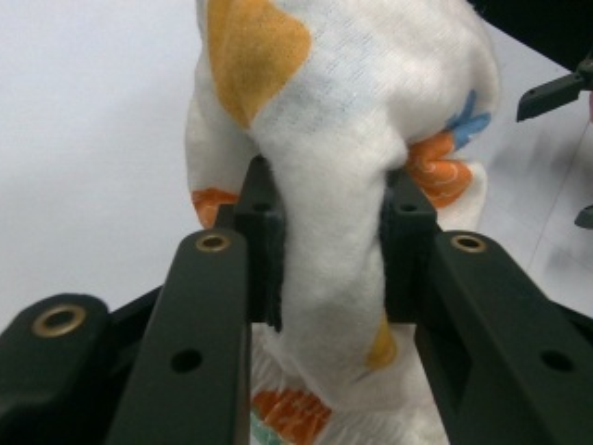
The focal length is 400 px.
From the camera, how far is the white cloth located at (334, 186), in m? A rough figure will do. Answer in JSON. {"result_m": 0.08}
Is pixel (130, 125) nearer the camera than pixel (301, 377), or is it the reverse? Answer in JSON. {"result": "pixel (301, 377)"}
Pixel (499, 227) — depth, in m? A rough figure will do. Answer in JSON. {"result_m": 0.27}
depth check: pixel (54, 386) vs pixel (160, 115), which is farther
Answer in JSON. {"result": "pixel (160, 115)"}
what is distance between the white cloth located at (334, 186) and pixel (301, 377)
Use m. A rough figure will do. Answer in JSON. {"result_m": 0.05}
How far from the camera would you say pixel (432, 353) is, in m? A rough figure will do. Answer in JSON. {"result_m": 0.08}
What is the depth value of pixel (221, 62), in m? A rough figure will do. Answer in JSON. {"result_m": 0.09}
